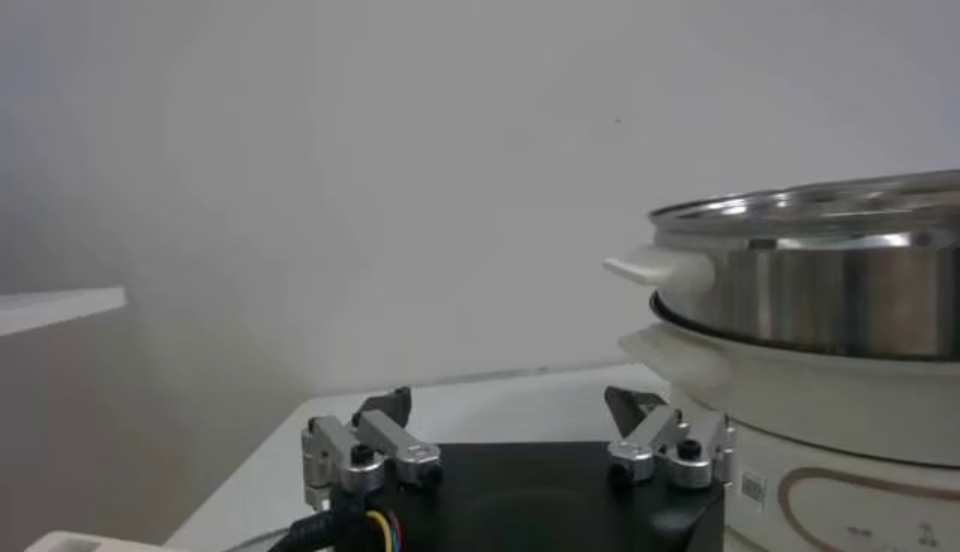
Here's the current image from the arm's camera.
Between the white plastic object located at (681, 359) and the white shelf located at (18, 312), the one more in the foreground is the white plastic object.
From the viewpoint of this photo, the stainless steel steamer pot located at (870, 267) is 231 millimetres away.
